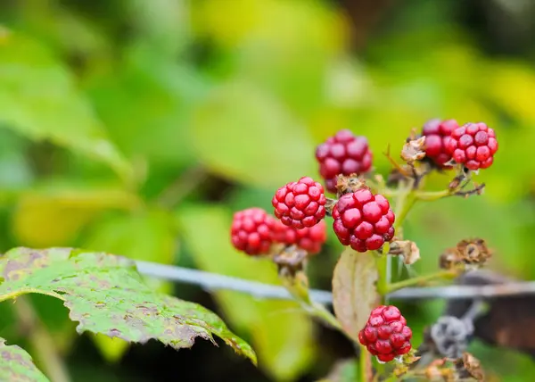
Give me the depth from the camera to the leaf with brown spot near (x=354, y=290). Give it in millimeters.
216
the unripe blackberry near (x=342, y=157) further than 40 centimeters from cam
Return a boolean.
False
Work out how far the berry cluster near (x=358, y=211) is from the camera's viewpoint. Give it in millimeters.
197
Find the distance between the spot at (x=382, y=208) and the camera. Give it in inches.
7.8
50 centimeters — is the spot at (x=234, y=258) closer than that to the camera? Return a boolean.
True
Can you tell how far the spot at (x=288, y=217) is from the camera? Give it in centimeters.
20.2
